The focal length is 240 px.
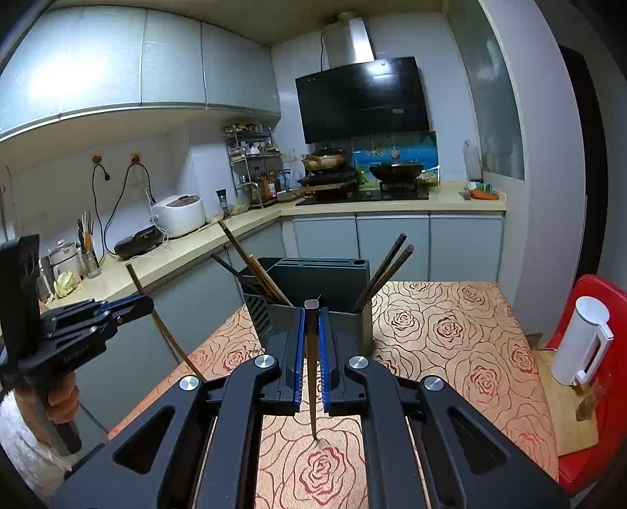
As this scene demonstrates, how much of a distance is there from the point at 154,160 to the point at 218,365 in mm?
1409

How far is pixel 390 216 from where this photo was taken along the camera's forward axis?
109.7 cm

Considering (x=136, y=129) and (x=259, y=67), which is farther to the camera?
(x=259, y=67)

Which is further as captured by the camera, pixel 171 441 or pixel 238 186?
pixel 238 186

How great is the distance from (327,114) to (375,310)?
140.6 centimetres

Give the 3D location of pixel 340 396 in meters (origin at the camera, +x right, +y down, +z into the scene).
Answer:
(0.009, 0.041, 0.062)

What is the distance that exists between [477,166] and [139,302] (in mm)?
1638

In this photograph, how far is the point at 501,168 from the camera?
0.851 metres

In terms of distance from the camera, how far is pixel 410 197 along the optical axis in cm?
111.5

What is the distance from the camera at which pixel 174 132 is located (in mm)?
1187

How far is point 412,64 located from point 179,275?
5.576ft

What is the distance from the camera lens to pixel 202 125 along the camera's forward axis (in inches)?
48.32

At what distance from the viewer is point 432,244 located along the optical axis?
1054 mm

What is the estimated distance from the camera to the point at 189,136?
3.810 ft

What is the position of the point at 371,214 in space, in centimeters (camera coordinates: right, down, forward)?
(29.1, -20.6, 114.0)

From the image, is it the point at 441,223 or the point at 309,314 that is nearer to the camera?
the point at 309,314

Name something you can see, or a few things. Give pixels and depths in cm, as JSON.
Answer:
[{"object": "holder", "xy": [327, 282], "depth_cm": 37.2}, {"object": "table", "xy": [450, 333], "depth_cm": 38.2}]

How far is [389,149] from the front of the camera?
4.777 feet
